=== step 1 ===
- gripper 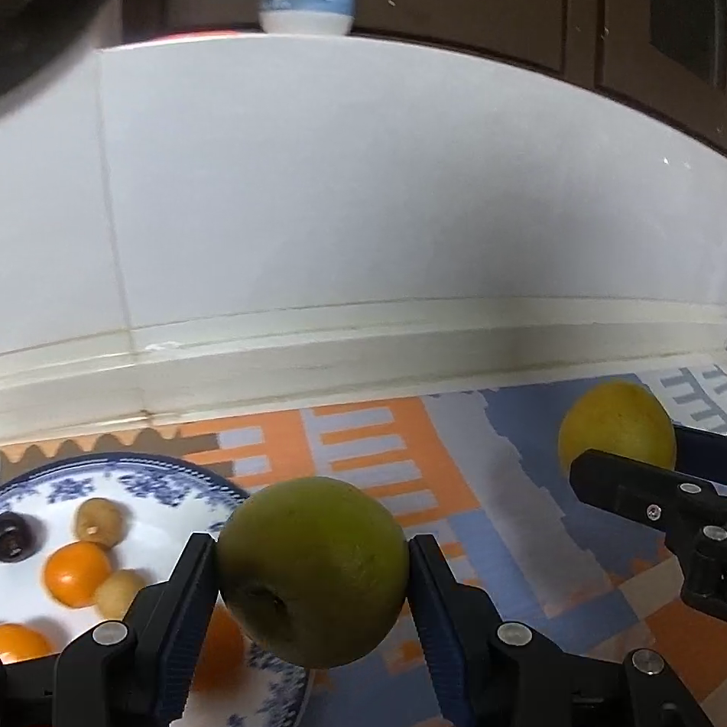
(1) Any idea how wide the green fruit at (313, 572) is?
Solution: Something like 4.7 centimetres.
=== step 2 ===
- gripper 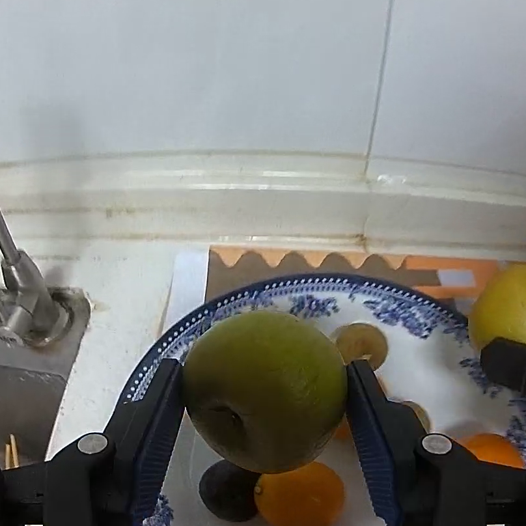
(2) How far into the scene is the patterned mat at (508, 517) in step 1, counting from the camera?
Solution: Estimated at 25.1 centimetres.
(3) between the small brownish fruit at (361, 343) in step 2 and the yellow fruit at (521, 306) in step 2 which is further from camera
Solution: The small brownish fruit lies farther out.
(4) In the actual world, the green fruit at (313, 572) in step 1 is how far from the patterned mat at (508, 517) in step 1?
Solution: About 19.3 centimetres.
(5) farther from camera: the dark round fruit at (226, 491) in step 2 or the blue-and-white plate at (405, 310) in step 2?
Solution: The more distant is the blue-and-white plate.
